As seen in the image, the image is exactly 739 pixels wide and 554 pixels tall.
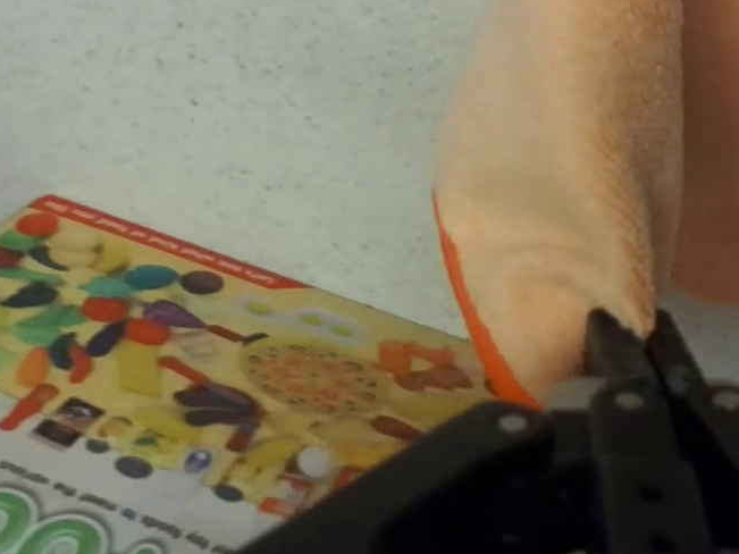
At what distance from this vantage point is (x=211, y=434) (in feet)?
0.89

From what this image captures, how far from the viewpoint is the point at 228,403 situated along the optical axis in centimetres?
28.2

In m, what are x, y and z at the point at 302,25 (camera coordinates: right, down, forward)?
(-0.022, -0.083, 0.279)

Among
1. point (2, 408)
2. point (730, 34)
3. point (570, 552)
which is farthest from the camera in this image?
point (2, 408)

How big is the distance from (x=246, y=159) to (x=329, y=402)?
0.318 ft

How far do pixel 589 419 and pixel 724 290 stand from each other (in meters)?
0.16

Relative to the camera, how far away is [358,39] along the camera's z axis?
0.28 meters

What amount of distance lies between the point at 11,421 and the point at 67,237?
0.10 meters

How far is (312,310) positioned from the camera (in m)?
0.33

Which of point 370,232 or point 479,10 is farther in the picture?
point 370,232

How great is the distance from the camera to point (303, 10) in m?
0.28

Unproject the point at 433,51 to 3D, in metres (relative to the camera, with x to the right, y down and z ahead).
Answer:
(0.021, -0.073, 0.267)

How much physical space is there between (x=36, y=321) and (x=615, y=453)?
24.6 cm

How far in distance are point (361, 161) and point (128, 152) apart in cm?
9.7

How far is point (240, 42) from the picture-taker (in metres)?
0.29

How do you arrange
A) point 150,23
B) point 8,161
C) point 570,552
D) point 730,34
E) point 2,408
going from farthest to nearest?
point 8,161
point 150,23
point 2,408
point 730,34
point 570,552

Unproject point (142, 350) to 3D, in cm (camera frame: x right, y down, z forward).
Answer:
(-7.7, 2.5, 29.8)

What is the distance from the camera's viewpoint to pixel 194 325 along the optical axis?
1.019ft

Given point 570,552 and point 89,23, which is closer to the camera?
point 570,552

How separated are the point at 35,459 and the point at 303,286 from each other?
117 mm

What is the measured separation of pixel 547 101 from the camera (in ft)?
0.59

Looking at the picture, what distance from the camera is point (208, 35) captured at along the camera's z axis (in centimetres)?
29.5

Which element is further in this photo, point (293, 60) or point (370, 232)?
point (370, 232)
